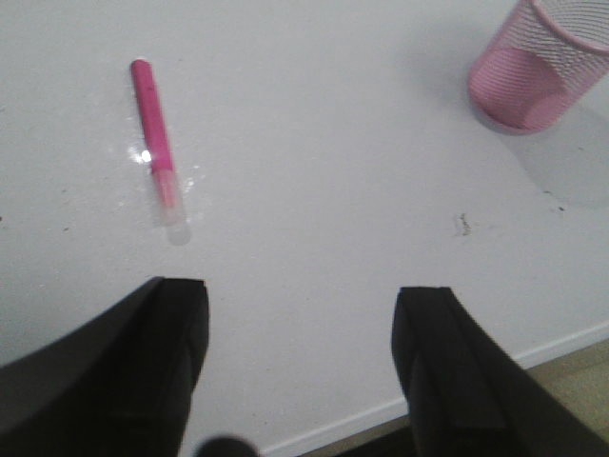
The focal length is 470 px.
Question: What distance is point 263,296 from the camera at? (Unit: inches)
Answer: 11.9 in

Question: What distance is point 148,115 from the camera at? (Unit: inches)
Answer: 13.1 in

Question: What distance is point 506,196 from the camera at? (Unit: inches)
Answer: 13.6 in

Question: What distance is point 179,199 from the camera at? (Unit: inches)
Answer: 12.7 in

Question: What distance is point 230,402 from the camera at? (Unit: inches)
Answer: 10.9 in

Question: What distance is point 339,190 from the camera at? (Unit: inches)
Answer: 13.2 in

